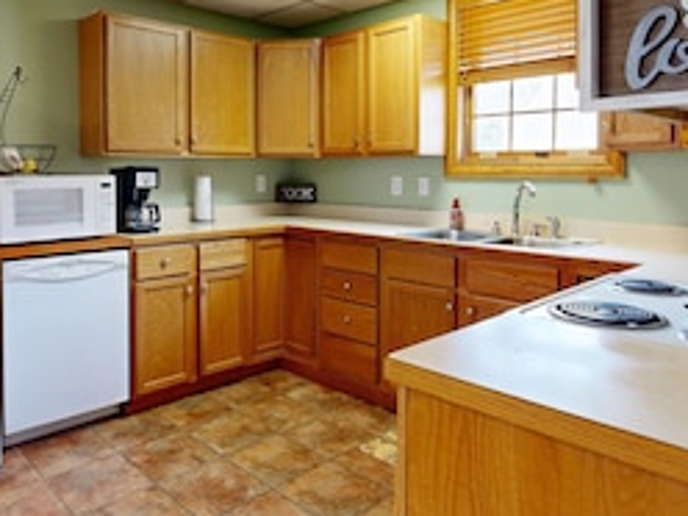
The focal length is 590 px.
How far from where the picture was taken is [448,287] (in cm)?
296

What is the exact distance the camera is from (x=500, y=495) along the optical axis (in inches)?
39.1

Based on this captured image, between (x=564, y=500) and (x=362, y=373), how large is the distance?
241 cm

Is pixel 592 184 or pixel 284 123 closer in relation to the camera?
pixel 592 184

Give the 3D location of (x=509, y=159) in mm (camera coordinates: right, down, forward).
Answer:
(887, -591, 3416)

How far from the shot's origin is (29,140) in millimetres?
2950

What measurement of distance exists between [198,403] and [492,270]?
1664 mm

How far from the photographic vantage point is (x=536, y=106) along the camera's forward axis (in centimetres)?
335

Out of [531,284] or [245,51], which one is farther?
[245,51]

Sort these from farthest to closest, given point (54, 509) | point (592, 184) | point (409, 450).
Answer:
point (592, 184) → point (54, 509) → point (409, 450)

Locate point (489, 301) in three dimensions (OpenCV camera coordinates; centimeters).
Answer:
(62, 16, 283)

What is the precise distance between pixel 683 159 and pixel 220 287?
7.77 ft

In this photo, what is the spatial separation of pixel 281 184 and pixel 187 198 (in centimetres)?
84

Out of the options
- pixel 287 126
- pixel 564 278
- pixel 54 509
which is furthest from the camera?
pixel 287 126

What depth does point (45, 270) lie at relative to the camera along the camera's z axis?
99.9 inches

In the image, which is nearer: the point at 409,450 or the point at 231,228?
the point at 409,450

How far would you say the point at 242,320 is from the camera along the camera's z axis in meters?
3.44

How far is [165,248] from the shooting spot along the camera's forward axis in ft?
9.91

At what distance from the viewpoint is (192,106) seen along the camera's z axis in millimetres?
3352

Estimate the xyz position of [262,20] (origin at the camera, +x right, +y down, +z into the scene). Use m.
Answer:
(-0.63, -1.74, 3.99)

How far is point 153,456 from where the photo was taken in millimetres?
2597

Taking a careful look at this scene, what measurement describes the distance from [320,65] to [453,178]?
112 cm

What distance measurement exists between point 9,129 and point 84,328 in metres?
1.18
